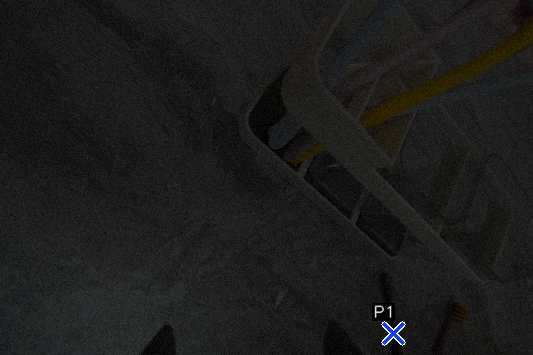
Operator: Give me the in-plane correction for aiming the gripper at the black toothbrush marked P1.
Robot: Needs 6.8 in to the right and 7.3 in down to point at the black toothbrush marked P1.
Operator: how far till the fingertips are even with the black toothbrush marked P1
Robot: The black toothbrush marked P1 is 5.1 in ahead.
